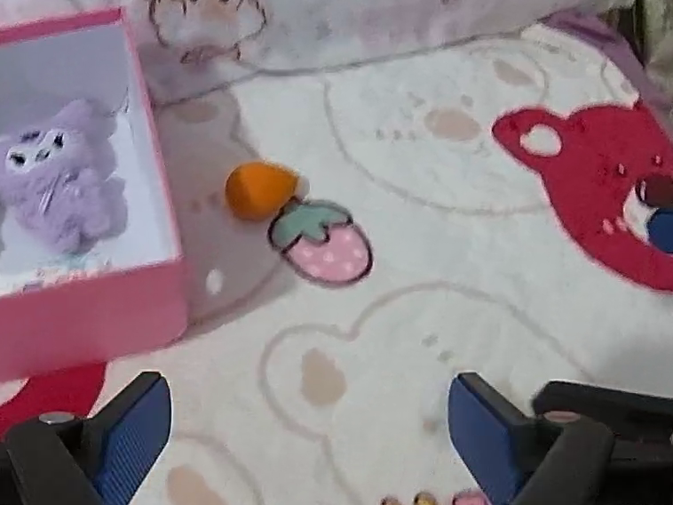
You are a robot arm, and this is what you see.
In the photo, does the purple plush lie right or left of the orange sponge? left
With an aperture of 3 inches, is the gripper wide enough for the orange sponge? Yep
